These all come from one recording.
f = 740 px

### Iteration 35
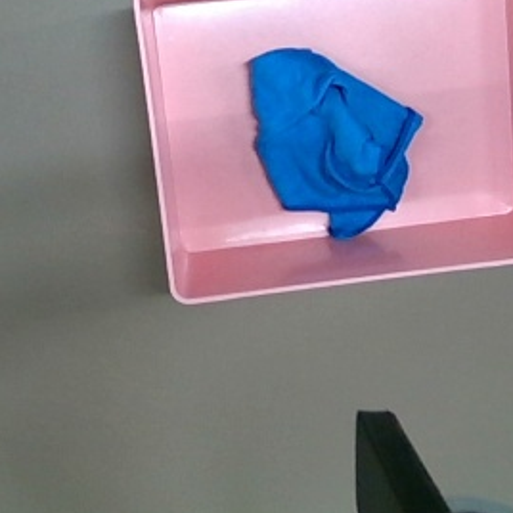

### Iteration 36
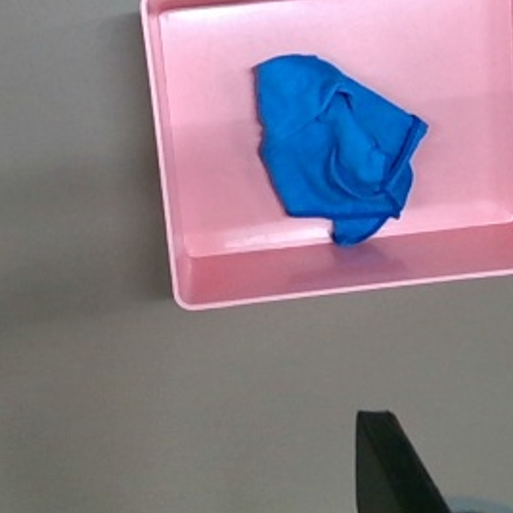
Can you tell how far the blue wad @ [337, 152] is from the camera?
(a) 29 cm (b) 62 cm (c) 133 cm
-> b

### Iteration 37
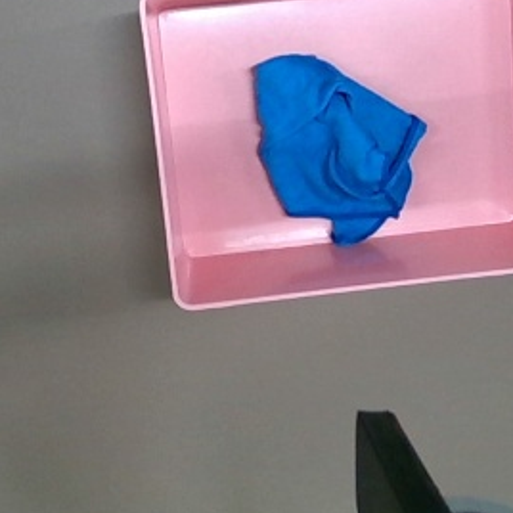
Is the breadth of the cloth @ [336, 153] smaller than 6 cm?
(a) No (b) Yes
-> a
